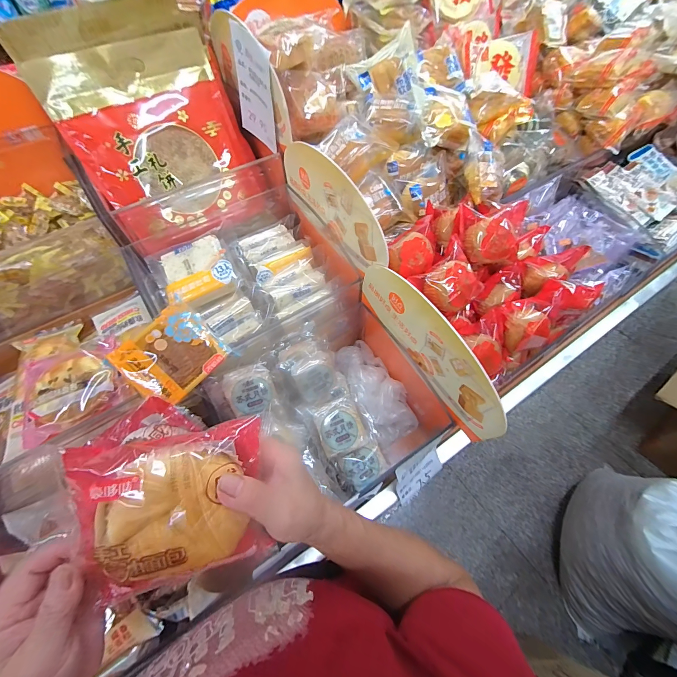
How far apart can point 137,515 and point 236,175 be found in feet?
1.868

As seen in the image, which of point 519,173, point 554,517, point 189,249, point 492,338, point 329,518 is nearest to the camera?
point 329,518

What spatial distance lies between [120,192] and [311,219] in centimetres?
32.0

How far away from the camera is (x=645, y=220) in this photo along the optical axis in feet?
2.207

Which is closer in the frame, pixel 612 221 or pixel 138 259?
pixel 138 259

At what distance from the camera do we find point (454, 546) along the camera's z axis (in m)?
1.126

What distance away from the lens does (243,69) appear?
49.2 cm

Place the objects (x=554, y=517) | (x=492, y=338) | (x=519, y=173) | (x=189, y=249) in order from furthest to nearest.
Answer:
1. (x=554, y=517)
2. (x=519, y=173)
3. (x=189, y=249)
4. (x=492, y=338)

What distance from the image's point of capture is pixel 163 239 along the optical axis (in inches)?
21.61

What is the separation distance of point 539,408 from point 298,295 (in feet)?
4.314

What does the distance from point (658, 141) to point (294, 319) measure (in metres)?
1.023

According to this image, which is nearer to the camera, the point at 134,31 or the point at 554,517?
the point at 134,31

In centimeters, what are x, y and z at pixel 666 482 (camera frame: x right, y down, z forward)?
(89.1, 39.0, 84.7)

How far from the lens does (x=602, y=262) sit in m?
0.624

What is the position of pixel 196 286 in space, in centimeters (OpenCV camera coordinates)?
(-22.8, -8.4, 50.2)

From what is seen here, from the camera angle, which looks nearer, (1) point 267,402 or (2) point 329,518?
(2) point 329,518

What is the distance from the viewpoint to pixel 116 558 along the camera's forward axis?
0.211 metres

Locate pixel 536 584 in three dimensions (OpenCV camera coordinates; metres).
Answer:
(0.673, 0.839, 1.060)

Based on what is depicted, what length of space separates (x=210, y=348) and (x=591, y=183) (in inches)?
33.99

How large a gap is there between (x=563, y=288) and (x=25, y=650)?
26.32 inches

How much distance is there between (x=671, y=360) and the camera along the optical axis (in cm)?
148.1

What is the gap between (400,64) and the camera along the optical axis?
0.553 meters

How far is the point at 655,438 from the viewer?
4.031ft
